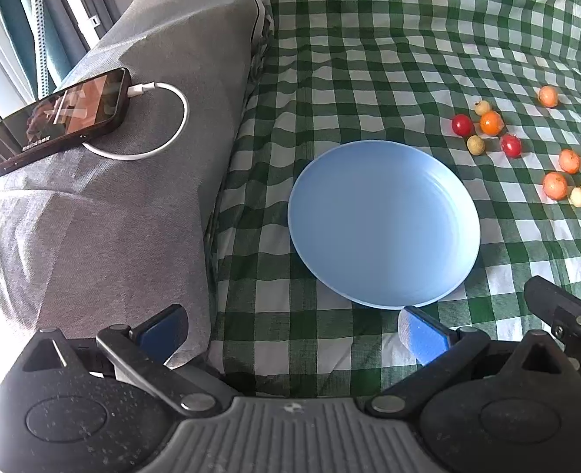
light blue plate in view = Yes.
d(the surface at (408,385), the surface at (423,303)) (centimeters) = 20
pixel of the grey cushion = (131,166)
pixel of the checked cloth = (435,27)
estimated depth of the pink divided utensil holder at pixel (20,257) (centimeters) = Not in frame.
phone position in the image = (57,122)
